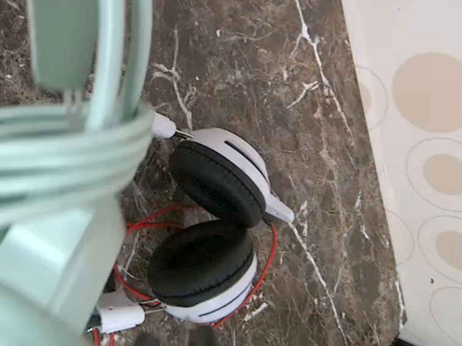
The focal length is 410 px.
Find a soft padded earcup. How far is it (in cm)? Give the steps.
Pixel: (205, 274)
Opposite edges: (149, 284), (249, 240)
Apparent size = √((249 - 149)² + (284 - 240)²) = 109 px
True size ≈ 9.4 cm
Depth = focal length · true size / apparent size = 410 · 9.4 / 109 = 35.4 cm
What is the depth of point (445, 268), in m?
0.61
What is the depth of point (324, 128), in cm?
56.5
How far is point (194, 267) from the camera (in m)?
0.34
